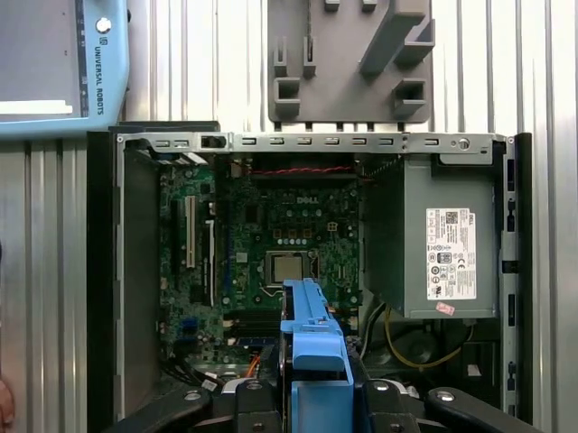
Who's closer to the camera, point x=179, y=229 or point x=397, y=178? Return JSON. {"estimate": "point x=397, y=178"}
depth of point x=172, y=349
In millimeters, please. Return JSON. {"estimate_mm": 427}
Which is farther from the spot the photo was taken from, point x=506, y=375 or point x=397, y=390? Return JSON. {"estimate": "point x=506, y=375"}
what is distance of point x=204, y=193 to the camera
In millimeters, please. Return JSON. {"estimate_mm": 435}
Along the viewing direction, how far away is point x=70, y=198? In millimeters, please. Return JSON. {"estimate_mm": 450}
If you measured straight from point x=179, y=229 to point x=172, y=349 with a ruler, what would you get? In millimeters, please. Return JSON. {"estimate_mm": 144}
